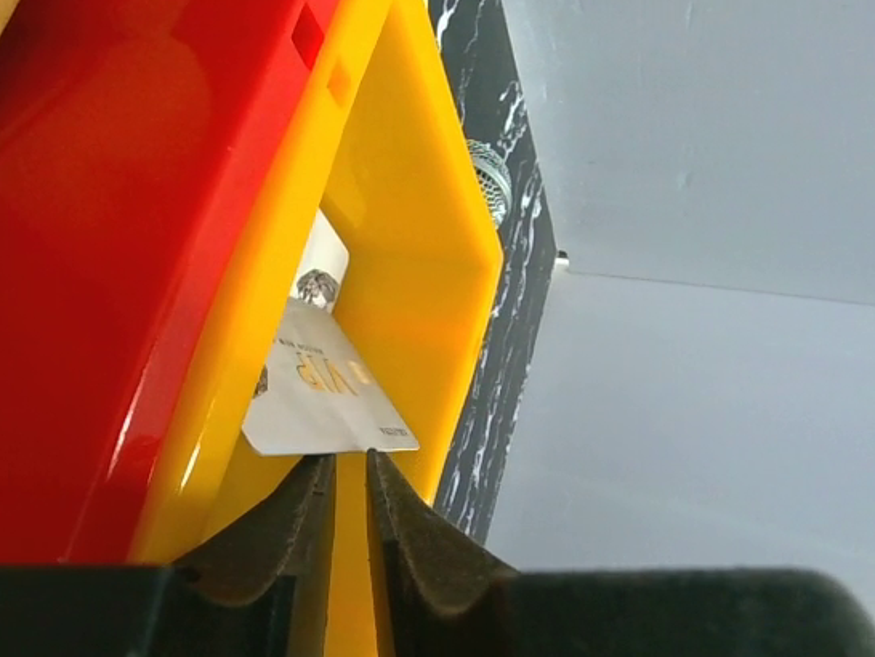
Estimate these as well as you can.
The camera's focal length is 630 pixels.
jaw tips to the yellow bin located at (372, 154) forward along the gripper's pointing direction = 6.2 cm
